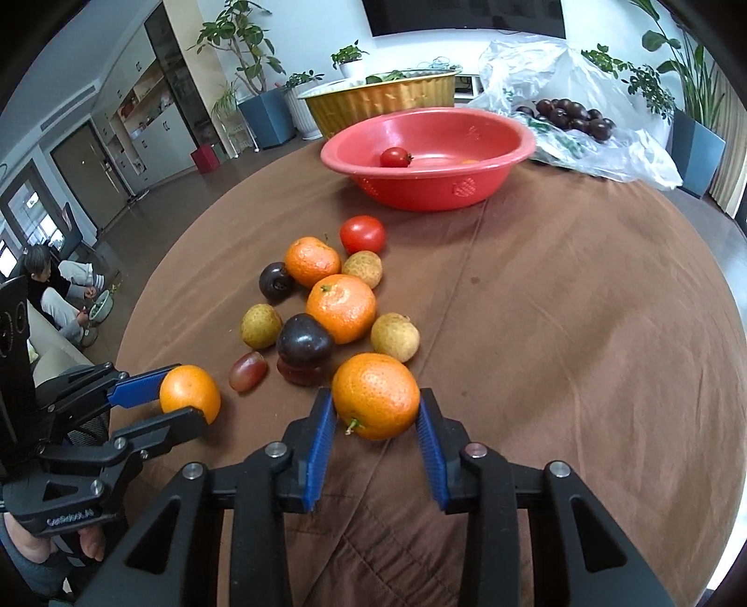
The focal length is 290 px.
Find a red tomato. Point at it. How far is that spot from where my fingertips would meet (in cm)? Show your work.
Where the fingertips would meet: at (377, 403), depth ≈ 12.9 cm
Red tomato: at (362, 232), depth ≈ 18.8 cm
Ahead = object depth - fingertip depth = 18.8 - 12.9 = 5.9 cm
Right of the fingertips ≈ -1.0 cm
Down from the fingertips ≈ -9.9 cm
Distance = √(ahead² + right² + down²) = √(5.9² + (-1.0)² + (-9.9)²) = 11.6 cm
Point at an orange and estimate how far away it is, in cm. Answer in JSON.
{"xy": [374, 391], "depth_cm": 10.3}
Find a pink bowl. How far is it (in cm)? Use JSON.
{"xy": [465, 152], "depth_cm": 26.4}
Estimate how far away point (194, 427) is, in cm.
11.7
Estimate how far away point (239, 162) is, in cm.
213.9
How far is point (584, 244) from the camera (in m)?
0.172
